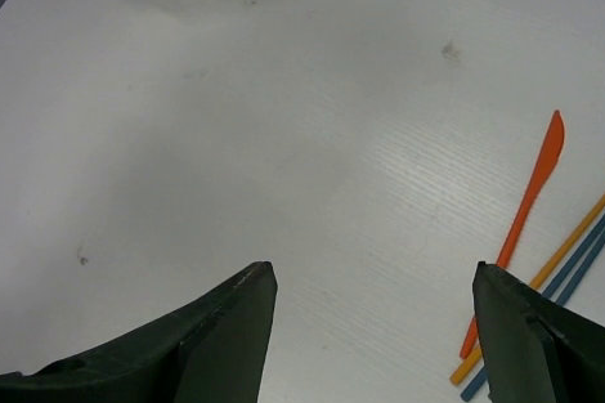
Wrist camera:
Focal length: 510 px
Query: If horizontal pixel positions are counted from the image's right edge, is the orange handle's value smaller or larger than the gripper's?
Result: smaller
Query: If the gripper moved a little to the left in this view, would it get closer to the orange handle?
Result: no
